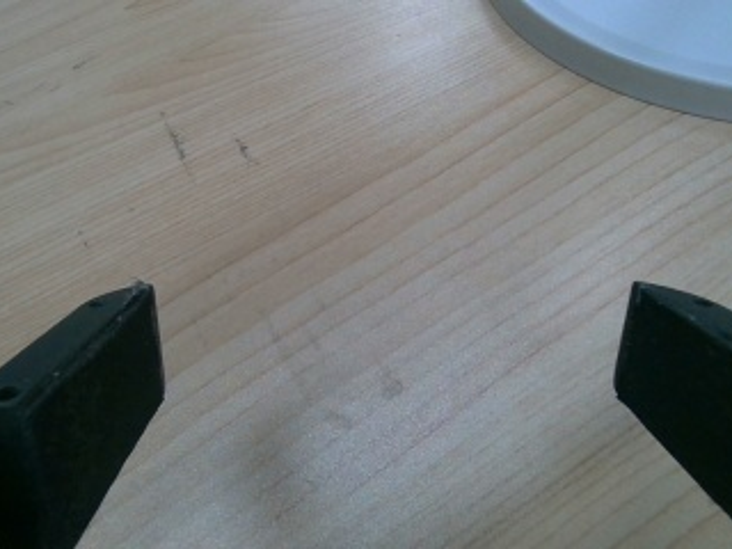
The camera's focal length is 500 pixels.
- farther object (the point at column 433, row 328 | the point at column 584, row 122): point at column 584, row 122
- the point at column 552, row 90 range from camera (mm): 181
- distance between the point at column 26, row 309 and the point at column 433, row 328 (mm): 132
